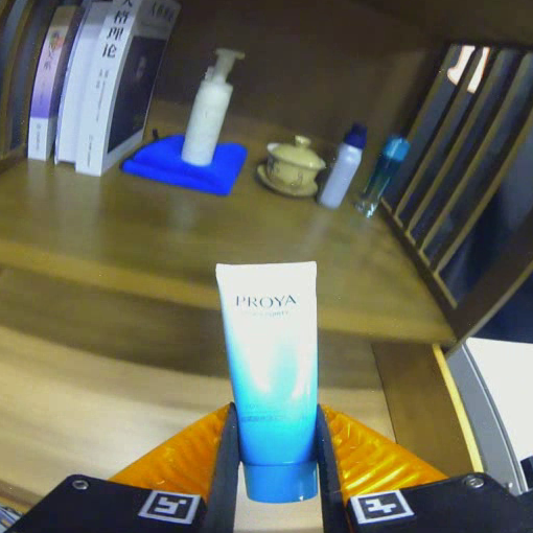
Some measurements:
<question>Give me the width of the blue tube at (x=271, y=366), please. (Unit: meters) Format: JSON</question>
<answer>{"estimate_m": 0.034}</answer>
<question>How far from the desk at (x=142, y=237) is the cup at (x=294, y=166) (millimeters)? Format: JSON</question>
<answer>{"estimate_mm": 217}</answer>
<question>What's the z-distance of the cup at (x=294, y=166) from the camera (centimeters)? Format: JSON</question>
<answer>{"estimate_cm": 41.0}</answer>
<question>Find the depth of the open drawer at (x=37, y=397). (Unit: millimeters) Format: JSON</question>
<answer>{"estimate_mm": 237}</answer>
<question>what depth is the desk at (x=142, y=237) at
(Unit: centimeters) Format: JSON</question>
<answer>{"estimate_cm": 29.2}</answer>
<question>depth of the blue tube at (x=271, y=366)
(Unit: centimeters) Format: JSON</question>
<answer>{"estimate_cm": 12.4}</answer>
